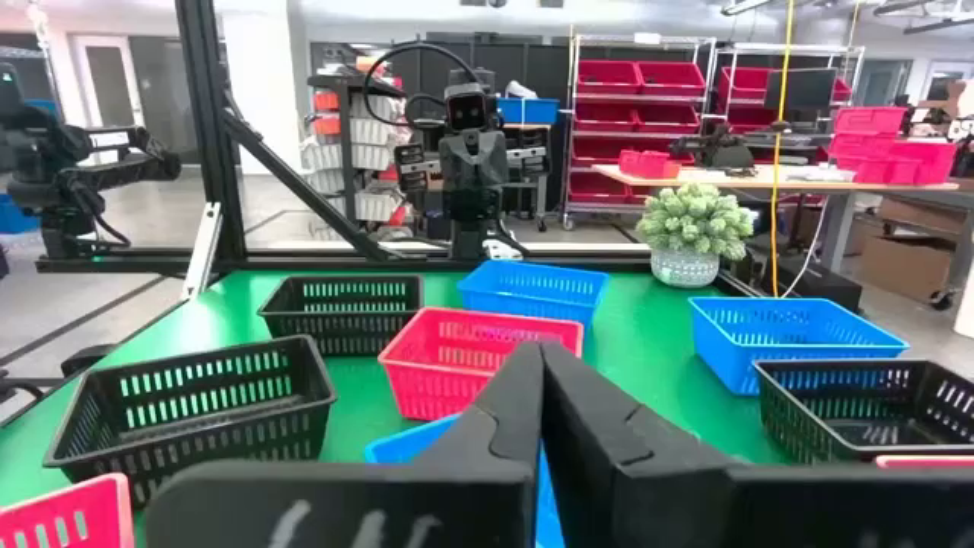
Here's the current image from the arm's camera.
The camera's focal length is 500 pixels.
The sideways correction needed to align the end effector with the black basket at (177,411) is 24.5 centimeters left.
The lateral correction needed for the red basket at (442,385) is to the left.
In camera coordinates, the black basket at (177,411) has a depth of 37.1 centimeters.
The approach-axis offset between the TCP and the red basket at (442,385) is 22.0 centimeters.
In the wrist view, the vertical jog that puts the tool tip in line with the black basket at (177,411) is 16.8 centimeters down.
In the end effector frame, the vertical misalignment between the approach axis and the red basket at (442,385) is 14.8 centimeters down.
